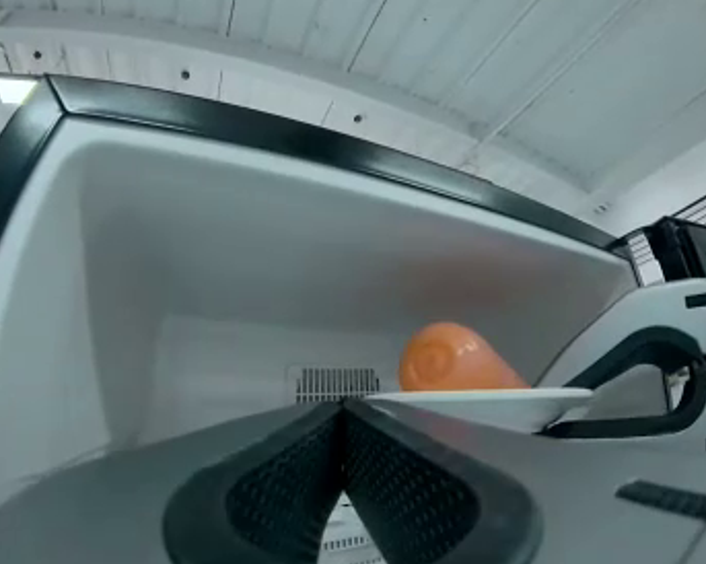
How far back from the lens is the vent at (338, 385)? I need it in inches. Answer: 11.3in
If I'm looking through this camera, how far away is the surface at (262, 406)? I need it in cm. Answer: 25.3cm
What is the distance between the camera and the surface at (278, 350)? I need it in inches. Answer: 10.4in
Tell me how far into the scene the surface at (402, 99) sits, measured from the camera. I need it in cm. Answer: 175.6cm
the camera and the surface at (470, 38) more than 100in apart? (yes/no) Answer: no
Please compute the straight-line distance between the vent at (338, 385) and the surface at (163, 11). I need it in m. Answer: 1.960m
